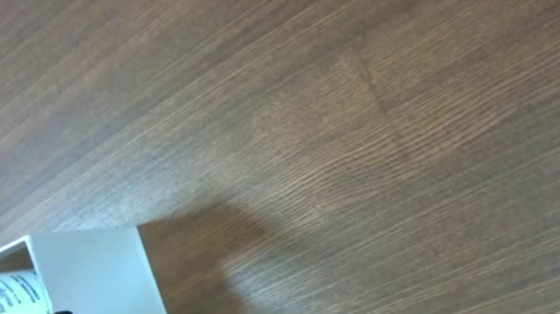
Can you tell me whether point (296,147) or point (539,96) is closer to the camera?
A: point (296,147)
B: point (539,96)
B
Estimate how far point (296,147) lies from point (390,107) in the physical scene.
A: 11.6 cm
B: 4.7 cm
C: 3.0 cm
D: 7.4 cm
D
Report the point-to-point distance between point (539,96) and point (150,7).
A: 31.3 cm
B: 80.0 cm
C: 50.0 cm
A
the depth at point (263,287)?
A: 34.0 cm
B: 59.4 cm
A
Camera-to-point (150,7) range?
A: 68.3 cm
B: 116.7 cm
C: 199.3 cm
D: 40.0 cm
D
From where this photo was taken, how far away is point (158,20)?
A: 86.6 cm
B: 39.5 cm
B
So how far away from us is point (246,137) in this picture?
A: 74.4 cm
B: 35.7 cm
B
